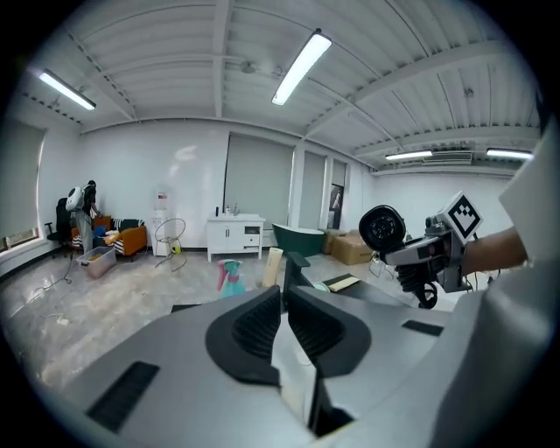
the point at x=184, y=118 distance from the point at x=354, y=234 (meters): 4.40
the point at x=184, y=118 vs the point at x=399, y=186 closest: point at x=184, y=118
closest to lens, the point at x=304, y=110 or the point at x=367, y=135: point at x=304, y=110
